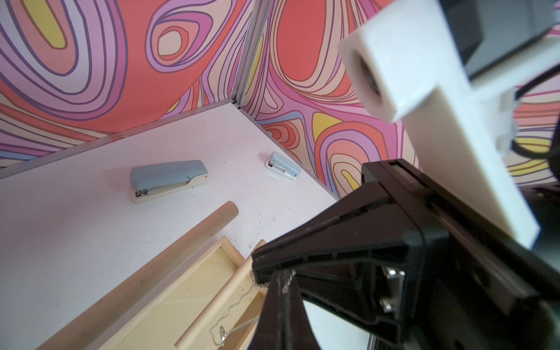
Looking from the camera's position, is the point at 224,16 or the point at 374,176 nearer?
the point at 374,176

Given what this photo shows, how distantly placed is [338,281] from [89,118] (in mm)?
558

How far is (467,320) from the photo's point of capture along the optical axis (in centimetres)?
6.8

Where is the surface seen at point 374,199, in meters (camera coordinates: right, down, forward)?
(0.048, 0.013, 0.100)

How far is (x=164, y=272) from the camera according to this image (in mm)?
149

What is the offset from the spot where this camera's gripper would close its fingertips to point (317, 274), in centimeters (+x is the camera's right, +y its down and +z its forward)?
(2.1, 0.6, 1.9)

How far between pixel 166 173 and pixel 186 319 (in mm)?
248

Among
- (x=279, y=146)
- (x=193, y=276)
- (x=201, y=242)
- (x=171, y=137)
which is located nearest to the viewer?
(x=201, y=242)

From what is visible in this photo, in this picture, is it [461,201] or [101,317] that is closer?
[461,201]

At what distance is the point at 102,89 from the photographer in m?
0.401

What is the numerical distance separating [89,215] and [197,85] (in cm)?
41.0

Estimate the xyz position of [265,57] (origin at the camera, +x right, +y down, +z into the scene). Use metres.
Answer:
(-0.049, -0.353, 0.643)

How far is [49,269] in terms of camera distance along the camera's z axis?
0.292 m

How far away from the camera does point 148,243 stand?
361 millimetres

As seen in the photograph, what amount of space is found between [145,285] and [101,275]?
0.269 m

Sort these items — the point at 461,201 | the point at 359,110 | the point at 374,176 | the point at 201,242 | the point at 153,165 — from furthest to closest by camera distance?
1. the point at 359,110
2. the point at 153,165
3. the point at 201,242
4. the point at 374,176
5. the point at 461,201

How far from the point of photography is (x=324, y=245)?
0.093 meters

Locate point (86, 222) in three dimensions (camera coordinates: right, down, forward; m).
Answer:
(-0.340, 0.082, 0.342)

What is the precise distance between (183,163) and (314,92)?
1.382 feet

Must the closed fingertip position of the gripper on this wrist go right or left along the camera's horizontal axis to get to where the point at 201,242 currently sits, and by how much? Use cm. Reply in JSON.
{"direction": "left", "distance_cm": 7.0}

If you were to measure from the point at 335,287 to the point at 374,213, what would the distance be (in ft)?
0.159

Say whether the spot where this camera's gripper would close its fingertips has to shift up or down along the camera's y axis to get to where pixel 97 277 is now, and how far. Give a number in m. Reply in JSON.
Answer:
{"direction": "down", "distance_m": 0.105}

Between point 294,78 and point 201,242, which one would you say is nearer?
point 201,242

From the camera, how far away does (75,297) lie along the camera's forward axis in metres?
0.286

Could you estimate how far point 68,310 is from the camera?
276 mm

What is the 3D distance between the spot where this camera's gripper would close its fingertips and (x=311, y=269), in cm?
2.7

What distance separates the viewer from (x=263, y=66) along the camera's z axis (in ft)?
2.166
